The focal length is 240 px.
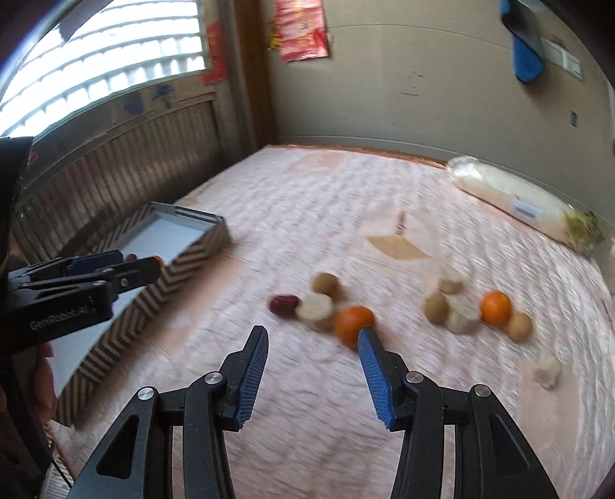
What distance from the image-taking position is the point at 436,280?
21.6cm

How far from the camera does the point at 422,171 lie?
1.344 ft

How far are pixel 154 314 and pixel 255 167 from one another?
0.401 m

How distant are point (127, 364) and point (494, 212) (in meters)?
0.538

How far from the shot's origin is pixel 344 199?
0.341 m

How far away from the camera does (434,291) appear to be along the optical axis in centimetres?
20.7

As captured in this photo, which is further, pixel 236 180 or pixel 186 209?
pixel 236 180

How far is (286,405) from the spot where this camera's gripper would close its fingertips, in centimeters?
6.4

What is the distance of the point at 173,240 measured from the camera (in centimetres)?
31.1

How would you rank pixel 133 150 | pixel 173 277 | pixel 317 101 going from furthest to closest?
pixel 317 101 > pixel 133 150 > pixel 173 277

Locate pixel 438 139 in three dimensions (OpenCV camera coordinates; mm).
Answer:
(384, -397, 544)

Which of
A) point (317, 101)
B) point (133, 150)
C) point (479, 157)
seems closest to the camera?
point (133, 150)

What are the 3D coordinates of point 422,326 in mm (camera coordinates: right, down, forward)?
(97, 46, 183)

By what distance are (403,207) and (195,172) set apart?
550 millimetres

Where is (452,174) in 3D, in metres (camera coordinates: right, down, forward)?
(0.257, -0.175, 0.340)

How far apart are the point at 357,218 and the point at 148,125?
1.721 feet

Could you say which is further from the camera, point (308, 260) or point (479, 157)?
point (479, 157)

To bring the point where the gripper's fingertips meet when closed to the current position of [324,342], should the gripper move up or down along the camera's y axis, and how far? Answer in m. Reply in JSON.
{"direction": "down", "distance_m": 0.020}

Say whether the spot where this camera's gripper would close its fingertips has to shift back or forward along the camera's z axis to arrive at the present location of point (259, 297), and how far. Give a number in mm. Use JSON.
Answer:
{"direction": "forward", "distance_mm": 94}

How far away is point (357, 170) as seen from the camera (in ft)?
1.382

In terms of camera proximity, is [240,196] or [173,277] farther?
[240,196]

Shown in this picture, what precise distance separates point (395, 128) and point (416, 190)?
387 millimetres

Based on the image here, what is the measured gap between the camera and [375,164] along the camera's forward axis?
44.0 centimetres

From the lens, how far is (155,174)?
0.451m

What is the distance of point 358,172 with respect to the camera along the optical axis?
41.5 centimetres

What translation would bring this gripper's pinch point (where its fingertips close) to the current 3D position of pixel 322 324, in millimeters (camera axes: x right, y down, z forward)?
(10, 4, 53)

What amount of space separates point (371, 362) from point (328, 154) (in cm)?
51.1
